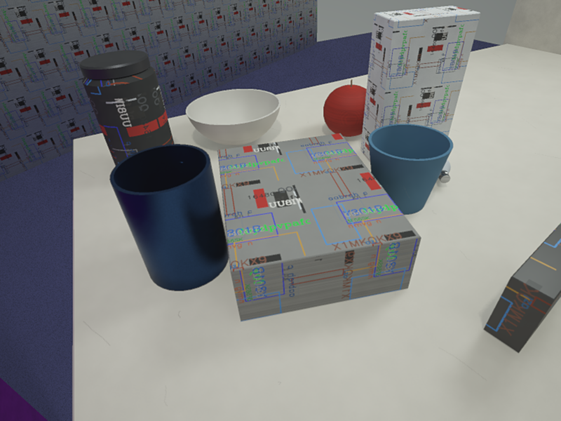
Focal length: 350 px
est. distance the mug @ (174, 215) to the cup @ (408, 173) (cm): 22.9
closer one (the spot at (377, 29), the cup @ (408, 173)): cup @ (408, 173)
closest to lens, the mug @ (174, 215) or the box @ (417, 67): mug
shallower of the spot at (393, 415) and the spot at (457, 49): spot at (393, 415)
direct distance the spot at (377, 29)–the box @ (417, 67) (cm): 6.4
